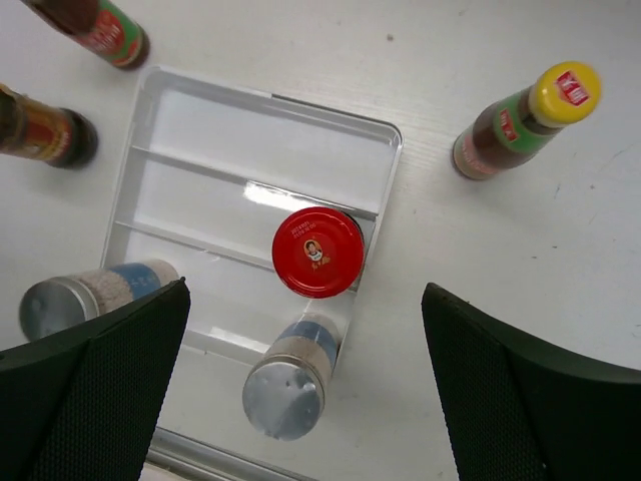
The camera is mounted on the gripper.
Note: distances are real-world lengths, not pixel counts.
the point at 389,129 distance from the point at 534,248	18.9 centimetres.
depth reading for the point at 253,147	41.7 centimetres.
sensor-to-point at 210,238 distance	42.9 centimetres.
distance from camera to the point at 389,129	37.2 centimetres.
closest between the point at 534,248 and the point at 7,300	The point at 534,248.
the point at 253,147 to the point at 210,238 dist	10.9 centimetres.
the point at 373,436 to the point at 7,300 dist	46.3 centimetres.
